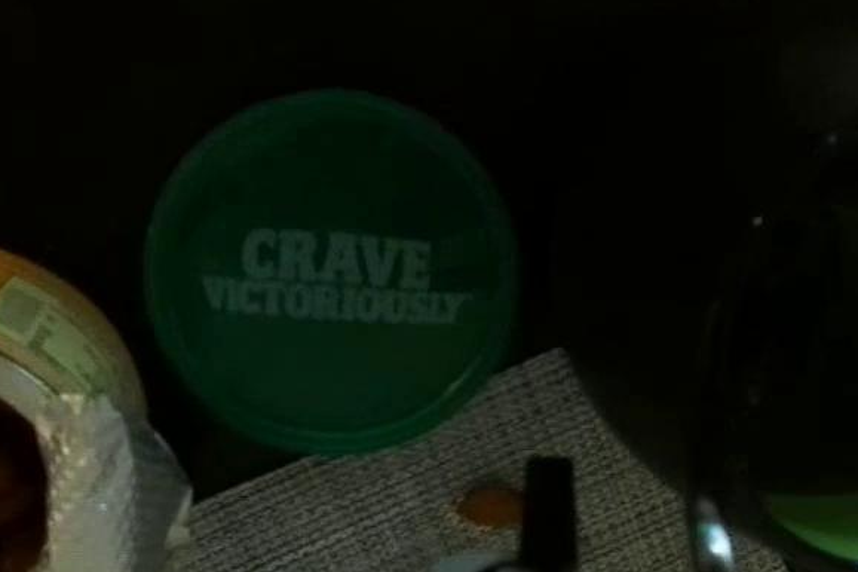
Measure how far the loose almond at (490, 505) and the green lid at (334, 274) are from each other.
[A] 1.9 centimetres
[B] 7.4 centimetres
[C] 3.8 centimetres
[B] 7.4 centimetres
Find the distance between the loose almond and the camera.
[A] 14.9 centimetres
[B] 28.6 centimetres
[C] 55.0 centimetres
[B] 28.6 centimetres
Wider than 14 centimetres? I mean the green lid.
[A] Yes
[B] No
[B] No
